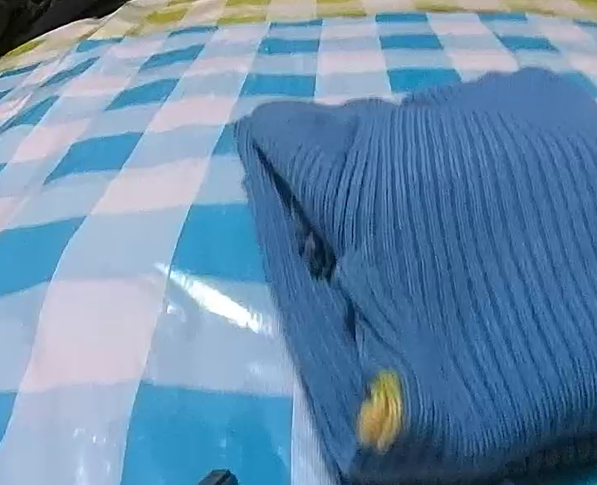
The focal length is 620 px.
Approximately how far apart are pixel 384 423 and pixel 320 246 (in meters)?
0.087

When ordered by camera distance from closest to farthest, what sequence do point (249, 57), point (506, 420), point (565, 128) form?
point (506, 420), point (565, 128), point (249, 57)

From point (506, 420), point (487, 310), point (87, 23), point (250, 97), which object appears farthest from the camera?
point (87, 23)

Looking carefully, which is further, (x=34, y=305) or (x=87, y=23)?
(x=87, y=23)

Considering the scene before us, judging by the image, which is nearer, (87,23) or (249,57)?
(249,57)

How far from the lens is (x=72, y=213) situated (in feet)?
1.036

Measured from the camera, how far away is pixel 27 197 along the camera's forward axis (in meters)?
0.349

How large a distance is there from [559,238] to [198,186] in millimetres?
190

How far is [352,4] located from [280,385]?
0.586 m

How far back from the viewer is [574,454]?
0.168 metres

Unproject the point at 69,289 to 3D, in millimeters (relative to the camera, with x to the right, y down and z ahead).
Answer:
(-101, 18, 261)

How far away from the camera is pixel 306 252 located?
235 millimetres

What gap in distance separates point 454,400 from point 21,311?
7.57 inches

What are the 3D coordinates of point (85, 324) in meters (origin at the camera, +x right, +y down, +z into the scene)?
(-0.087, 0.031, 0.242)

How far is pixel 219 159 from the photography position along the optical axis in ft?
1.135

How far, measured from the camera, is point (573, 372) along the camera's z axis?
0.160 metres

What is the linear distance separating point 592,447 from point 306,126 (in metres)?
0.167

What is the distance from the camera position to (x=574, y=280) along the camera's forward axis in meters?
0.182

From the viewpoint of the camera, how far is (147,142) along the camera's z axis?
1.267ft

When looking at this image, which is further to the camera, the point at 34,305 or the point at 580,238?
the point at 34,305

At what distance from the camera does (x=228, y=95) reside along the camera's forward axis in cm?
44.6

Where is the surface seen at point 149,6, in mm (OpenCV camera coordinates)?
(-212, -336, 814)

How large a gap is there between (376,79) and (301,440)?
336mm
